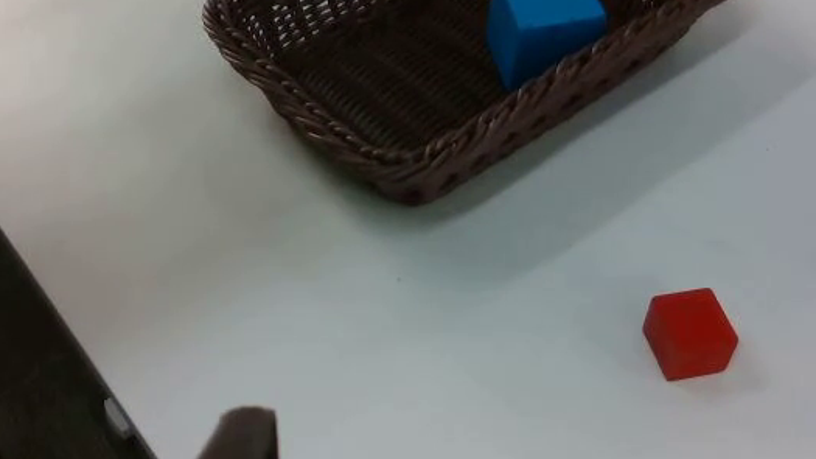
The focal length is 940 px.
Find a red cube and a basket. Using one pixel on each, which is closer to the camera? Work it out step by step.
Red cube: pixel (690, 333), depth ≈ 42.7 cm
Basket: pixel (229, 25), depth ≈ 53.2 cm
Compare the depths: 42.7 < 53.2
Closer: red cube
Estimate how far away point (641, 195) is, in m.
0.518
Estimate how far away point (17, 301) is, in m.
1.411
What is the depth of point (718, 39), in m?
0.599
